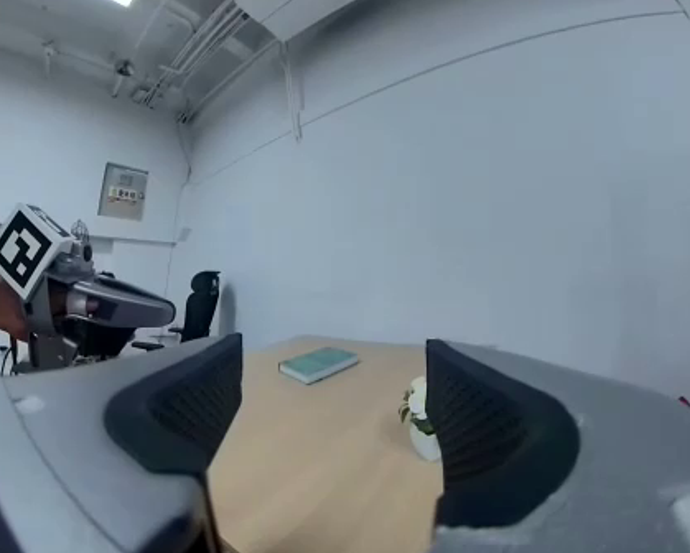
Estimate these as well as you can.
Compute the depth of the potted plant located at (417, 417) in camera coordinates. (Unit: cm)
Around 39.9 centimetres.

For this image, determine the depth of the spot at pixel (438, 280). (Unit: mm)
The spot at pixel (438, 280) sits about 1085 millimetres away.

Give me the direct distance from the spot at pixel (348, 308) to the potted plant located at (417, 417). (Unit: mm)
About 951 millimetres, straight-line.

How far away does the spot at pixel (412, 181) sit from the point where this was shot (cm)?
That's 111.3 centimetres.

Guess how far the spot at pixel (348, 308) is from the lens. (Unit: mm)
Estimated at 1342 millimetres.

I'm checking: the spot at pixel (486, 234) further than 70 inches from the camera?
Nope.

